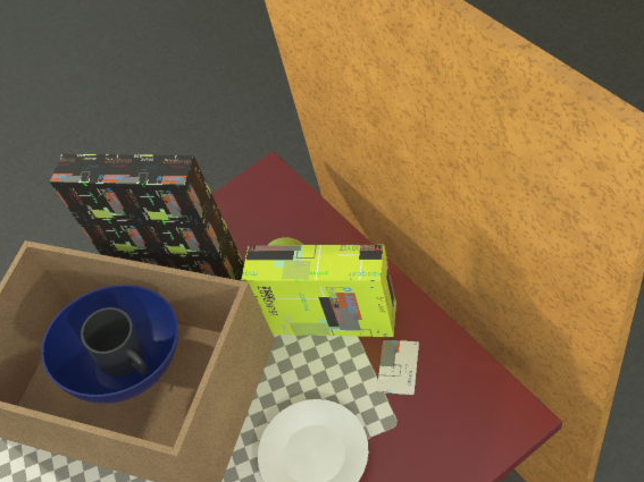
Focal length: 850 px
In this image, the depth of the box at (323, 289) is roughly 1.19 meters.
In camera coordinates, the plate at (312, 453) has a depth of 1.20 meters.
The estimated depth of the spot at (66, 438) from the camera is 1.16 meters.
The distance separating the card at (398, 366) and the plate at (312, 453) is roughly 0.18 meters.
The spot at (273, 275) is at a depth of 1.19 meters.
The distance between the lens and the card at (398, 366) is 1.25 meters.
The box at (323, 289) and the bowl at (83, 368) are 0.37 meters apart.
